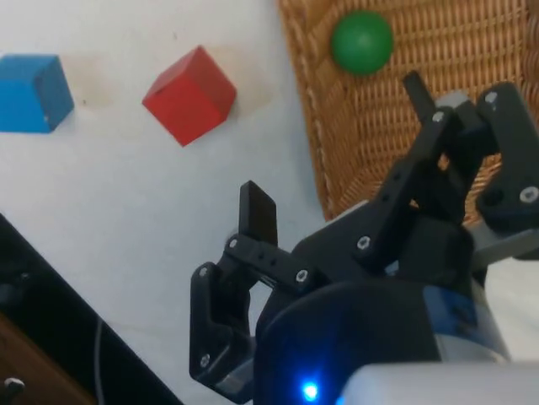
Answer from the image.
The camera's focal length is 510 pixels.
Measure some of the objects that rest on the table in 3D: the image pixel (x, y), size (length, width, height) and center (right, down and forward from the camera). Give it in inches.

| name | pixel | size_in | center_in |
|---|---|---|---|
| red cube | [193, 96] | [2.1, 1.9, 2.0] | [-2.5, -3.5, 16.6] |

